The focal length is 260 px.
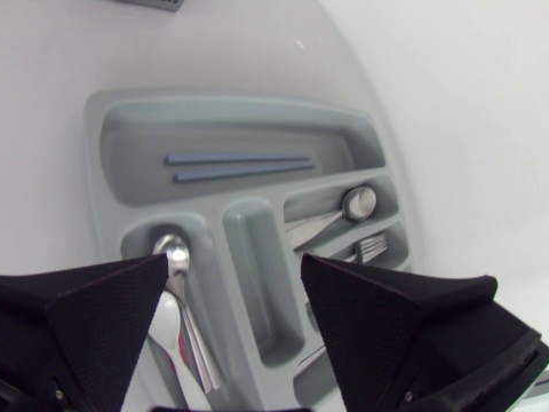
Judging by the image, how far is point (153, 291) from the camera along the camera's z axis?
8.9 cm

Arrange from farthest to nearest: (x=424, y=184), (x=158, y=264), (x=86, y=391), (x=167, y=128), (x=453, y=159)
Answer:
(x=424, y=184), (x=453, y=159), (x=167, y=128), (x=158, y=264), (x=86, y=391)

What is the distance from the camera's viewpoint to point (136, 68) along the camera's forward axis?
185 millimetres

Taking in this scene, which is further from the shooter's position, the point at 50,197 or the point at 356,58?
the point at 356,58

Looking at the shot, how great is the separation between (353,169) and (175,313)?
30.6cm

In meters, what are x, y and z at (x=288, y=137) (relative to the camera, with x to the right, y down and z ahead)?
(0.018, -0.078, 0.294)

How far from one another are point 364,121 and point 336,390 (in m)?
0.331

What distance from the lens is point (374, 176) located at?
0.997 ft

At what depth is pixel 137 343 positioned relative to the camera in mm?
71

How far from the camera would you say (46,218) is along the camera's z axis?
11.9 cm

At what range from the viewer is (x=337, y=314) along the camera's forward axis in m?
0.082

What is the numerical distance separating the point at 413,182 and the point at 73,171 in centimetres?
67.0

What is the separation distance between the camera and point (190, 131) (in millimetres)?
205

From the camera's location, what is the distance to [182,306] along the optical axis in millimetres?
167

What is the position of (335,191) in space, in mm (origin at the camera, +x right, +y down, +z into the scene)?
(78, -17, 323)

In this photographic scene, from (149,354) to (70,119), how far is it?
0.562 feet

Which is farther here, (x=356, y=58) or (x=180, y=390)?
(x=356, y=58)

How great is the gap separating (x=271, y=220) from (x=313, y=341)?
104 mm

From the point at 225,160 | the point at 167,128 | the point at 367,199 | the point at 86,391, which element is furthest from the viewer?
the point at 367,199

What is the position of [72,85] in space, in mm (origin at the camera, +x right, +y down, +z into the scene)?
(-156, -95, 142)

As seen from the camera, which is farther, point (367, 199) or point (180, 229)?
point (367, 199)

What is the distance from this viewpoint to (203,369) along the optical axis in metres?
0.167

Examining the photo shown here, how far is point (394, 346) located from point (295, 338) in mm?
150
